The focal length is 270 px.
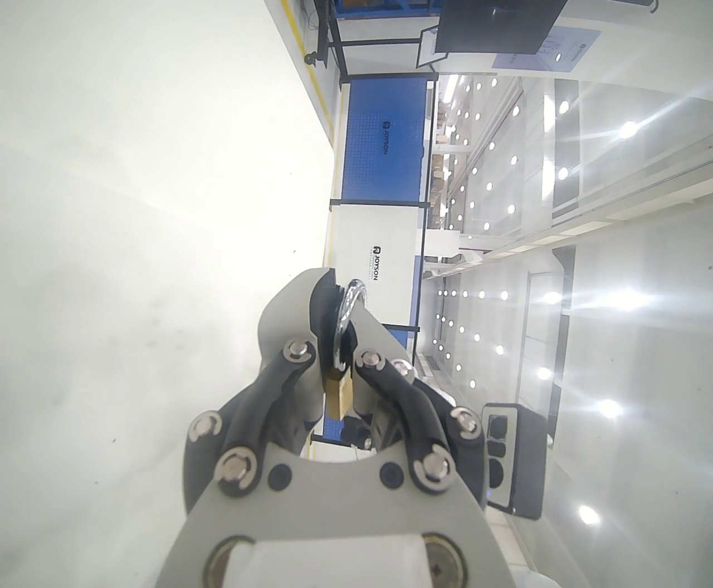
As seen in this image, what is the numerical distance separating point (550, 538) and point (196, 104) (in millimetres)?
6344

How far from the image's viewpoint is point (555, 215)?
4.49 meters

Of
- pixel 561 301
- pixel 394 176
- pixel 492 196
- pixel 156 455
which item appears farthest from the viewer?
pixel 492 196

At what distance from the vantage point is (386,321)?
120.03 inches

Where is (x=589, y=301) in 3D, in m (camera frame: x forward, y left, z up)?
(3.971, -3.798, -0.121)

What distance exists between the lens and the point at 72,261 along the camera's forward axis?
0.14 meters

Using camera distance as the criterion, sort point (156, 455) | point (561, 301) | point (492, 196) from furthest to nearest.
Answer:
point (492, 196) > point (561, 301) > point (156, 455)

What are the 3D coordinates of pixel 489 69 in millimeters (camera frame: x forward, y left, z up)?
(2712, -1553, 2430)

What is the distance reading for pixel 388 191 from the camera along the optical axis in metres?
3.02

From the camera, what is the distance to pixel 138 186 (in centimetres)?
17.7

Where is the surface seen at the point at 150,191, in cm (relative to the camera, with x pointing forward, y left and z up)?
(18.7, 14.2, 7.4)

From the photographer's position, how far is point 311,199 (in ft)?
1.79

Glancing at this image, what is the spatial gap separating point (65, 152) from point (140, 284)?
3.53 inches

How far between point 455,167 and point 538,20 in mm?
5197

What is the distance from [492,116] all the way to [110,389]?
6.50m

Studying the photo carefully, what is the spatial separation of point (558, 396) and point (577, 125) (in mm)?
4252

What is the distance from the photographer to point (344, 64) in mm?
2853

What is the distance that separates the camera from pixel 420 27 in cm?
218.6

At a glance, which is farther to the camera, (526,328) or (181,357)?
(526,328)

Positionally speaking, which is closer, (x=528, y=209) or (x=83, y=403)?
(x=83, y=403)

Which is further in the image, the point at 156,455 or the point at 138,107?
the point at 156,455

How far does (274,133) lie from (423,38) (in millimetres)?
2573

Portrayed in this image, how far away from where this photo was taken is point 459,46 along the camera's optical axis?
1.96 metres
